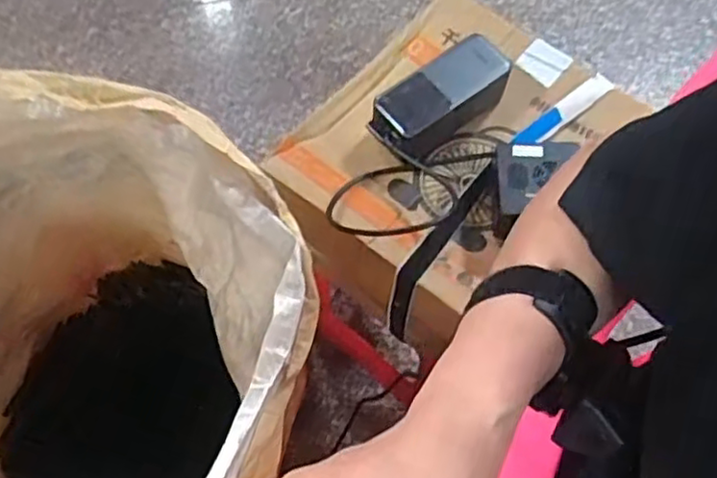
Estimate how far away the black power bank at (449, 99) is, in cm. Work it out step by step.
Opposite edges: (383, 142), (501, 51)
Physical size ≈ 14.0 cm
Apparent size = √((501 − 383)² + (142 − 51)²) = 149 px
Focal length ≈ 680 px
Depth = focal length × physical size ÷ apparent size = 680 × 14.0 ÷ 149 = 63.9 cm
